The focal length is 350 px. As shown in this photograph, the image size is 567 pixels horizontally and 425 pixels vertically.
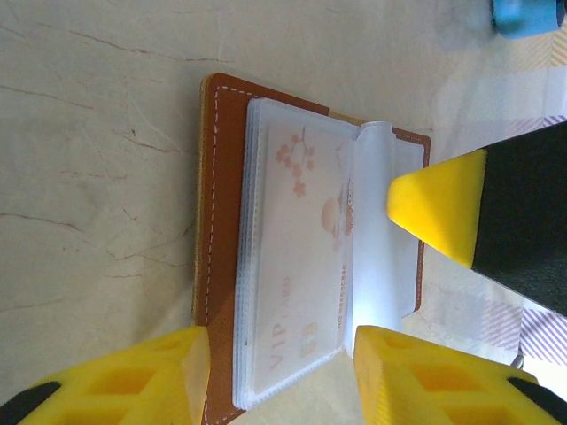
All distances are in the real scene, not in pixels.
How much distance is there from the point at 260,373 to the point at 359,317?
61 mm

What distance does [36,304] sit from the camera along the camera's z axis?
0.07 m

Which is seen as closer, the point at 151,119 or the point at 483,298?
the point at 151,119

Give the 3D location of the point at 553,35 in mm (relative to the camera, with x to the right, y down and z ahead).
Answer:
(452, -293, 568)

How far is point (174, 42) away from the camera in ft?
0.30

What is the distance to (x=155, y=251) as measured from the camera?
0.09 metres

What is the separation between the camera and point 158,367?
0.07 meters

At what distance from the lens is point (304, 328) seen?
0.12 metres

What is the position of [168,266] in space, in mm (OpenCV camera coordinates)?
(-30, 15, 95)

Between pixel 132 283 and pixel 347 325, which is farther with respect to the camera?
pixel 347 325

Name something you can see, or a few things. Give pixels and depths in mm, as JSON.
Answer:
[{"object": "whitish credit card", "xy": [302, 258], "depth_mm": 119}]

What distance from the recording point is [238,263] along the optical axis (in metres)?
0.10

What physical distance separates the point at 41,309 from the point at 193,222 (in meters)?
0.04

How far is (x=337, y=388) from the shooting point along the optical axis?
16.6 cm

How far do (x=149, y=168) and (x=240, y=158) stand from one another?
24 mm

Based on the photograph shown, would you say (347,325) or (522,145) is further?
(347,325)

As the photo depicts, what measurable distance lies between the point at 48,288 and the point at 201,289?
0.04 m

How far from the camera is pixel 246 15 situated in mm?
107
